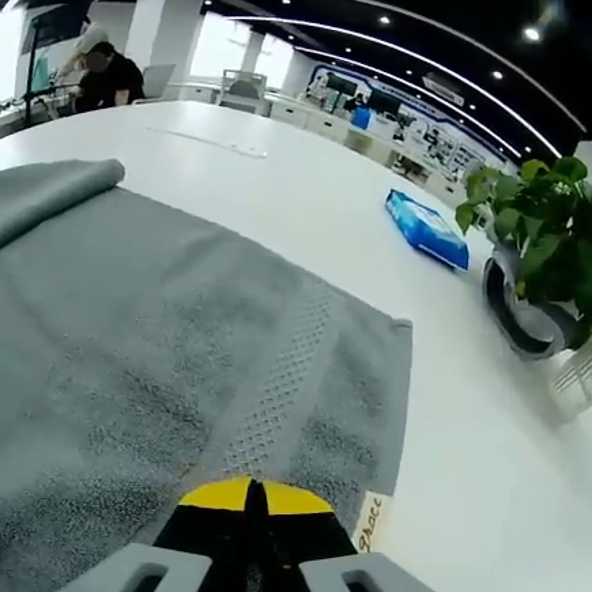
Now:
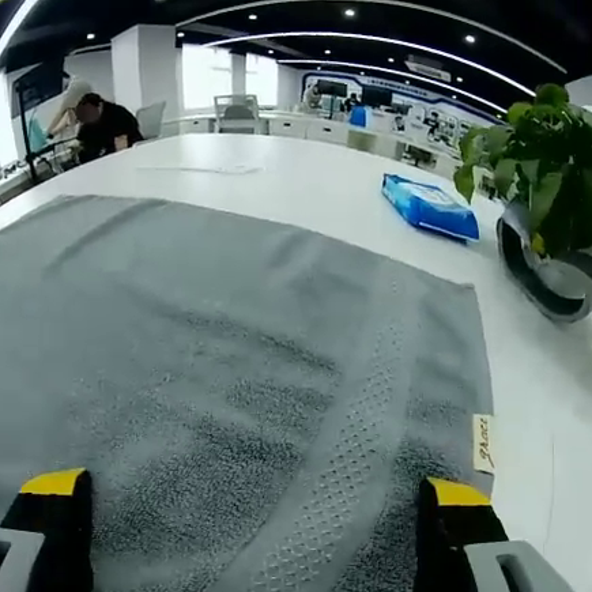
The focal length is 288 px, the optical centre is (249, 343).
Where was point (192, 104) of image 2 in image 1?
[200, 71]
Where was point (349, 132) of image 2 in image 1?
[348, 131]
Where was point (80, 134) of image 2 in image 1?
[83, 81]
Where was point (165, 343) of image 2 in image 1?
[203, 320]
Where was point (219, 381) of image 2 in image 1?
[260, 365]
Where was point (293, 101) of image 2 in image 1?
[299, 88]
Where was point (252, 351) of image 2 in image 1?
[286, 341]
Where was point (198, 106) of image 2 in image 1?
[205, 75]
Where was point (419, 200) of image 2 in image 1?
[423, 223]
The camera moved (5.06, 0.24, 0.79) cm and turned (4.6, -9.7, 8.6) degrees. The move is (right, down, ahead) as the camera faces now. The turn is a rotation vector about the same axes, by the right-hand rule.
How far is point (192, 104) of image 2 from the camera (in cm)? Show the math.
In image 1: (200, 71)
Lens distortion: too large to triangulate
Depth: about 367.0 cm
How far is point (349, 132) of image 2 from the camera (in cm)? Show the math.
In image 1: (348, 131)
Lens distortion: too large to triangulate
Depth: about 192.1 cm
